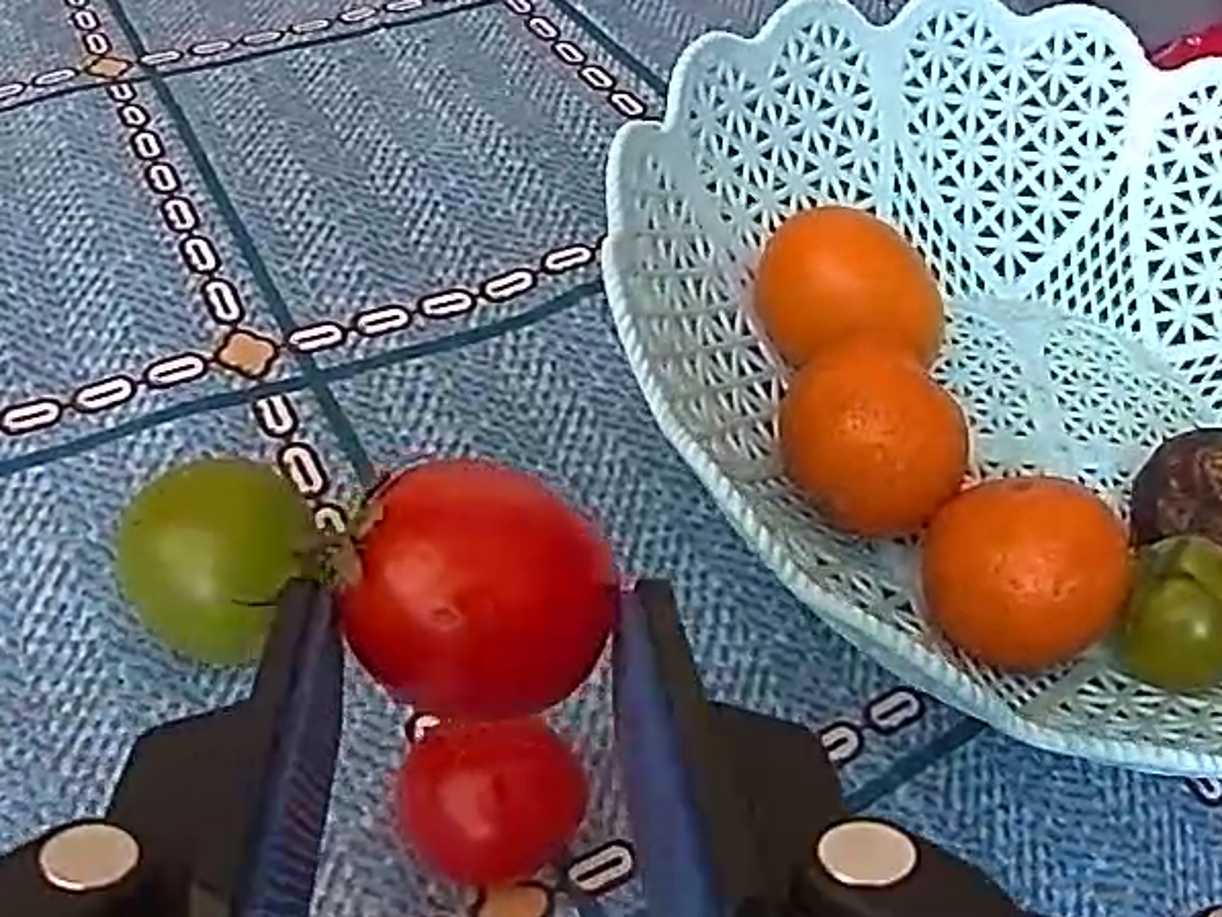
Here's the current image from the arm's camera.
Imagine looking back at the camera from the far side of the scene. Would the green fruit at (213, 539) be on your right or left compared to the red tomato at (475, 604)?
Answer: right
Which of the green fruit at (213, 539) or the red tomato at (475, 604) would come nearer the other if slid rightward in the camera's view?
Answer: the green fruit
